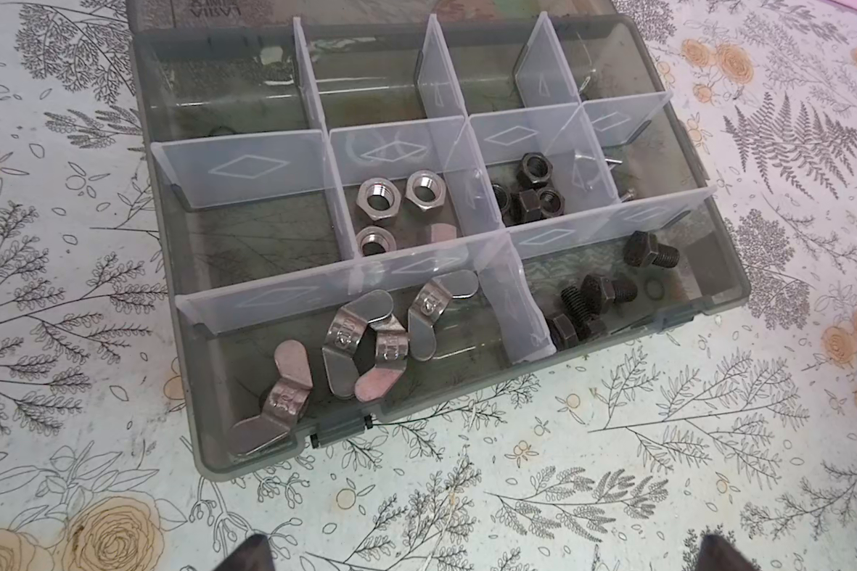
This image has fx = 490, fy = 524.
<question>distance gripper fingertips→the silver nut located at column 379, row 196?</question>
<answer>About 0.223 m</answer>
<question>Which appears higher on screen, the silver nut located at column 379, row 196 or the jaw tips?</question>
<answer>The silver nut located at column 379, row 196</answer>
